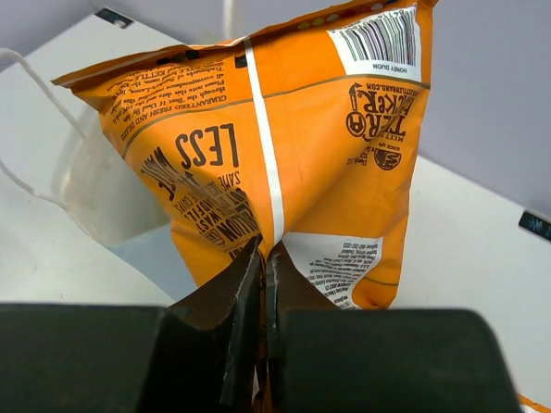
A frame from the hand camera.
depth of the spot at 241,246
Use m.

Approximately 0.155 m.

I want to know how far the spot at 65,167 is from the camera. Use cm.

Looks like 61.2 cm.

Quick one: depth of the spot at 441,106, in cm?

The camera is 50.7 cm from the spot at 441,106.

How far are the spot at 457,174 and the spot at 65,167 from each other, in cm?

Somewhere around 64.5 cm.

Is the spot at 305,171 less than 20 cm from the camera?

yes

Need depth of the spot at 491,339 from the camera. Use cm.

Maybe 3.4 cm.

